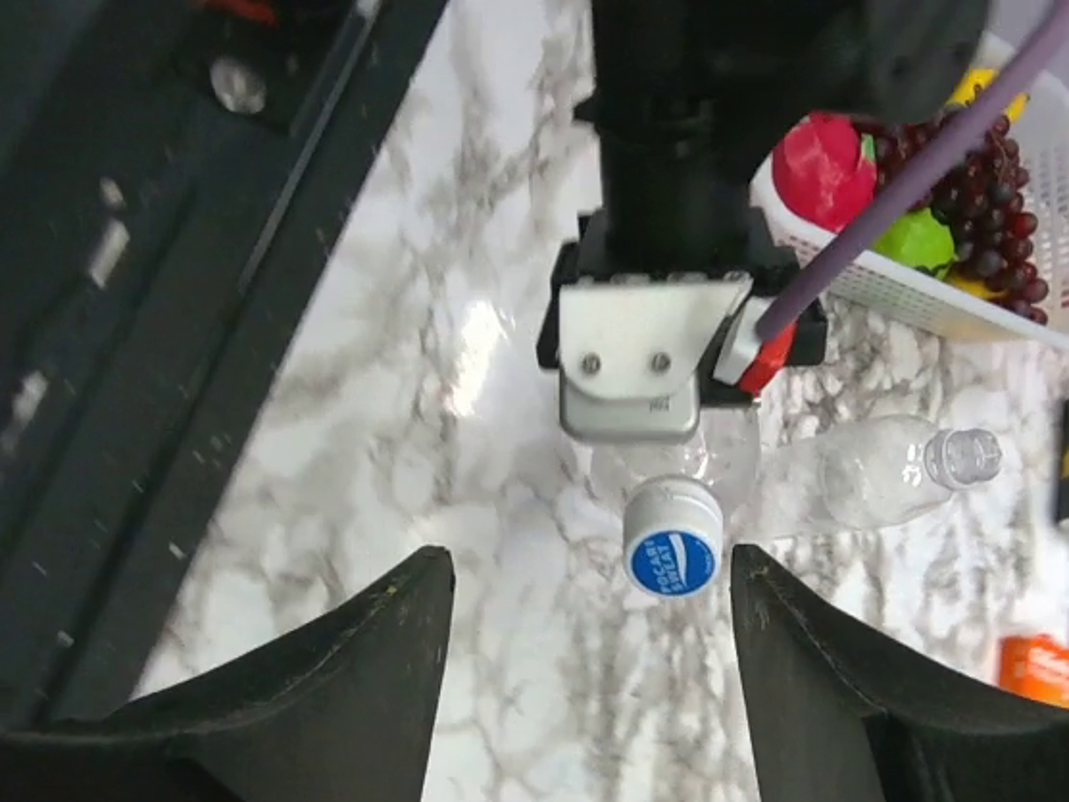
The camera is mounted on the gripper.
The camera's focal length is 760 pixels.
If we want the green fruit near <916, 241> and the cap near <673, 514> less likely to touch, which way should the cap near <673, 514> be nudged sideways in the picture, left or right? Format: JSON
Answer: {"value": "left"}
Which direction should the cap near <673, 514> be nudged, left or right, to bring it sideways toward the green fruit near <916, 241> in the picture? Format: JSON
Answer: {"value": "right"}
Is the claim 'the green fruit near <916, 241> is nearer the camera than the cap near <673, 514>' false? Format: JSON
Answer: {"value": "yes"}
